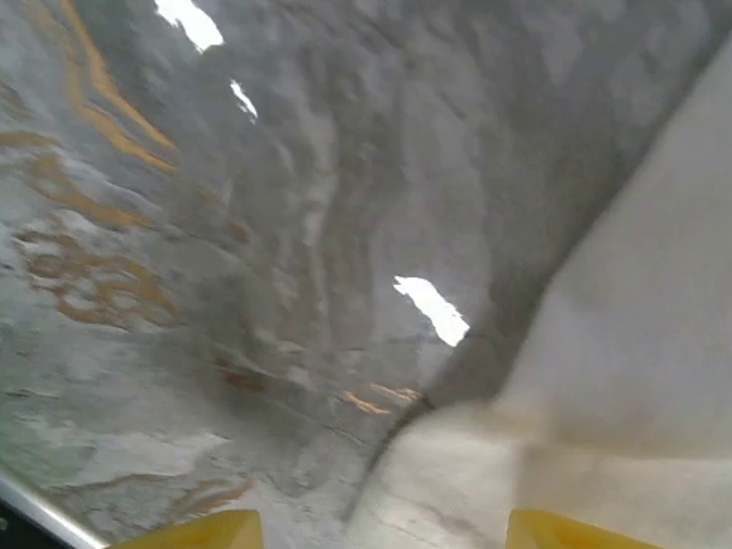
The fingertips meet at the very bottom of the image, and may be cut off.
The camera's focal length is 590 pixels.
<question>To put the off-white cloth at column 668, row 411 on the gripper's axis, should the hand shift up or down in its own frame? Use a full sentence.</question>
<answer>In gripper coordinates, pointing straight at the off-white cloth at column 668, row 411 requires the gripper to move up.</answer>
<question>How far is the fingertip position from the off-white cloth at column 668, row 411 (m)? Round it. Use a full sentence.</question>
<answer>The straight-line distance between the gripper tips and the off-white cloth at column 668, row 411 is 0.05 meters.</answer>
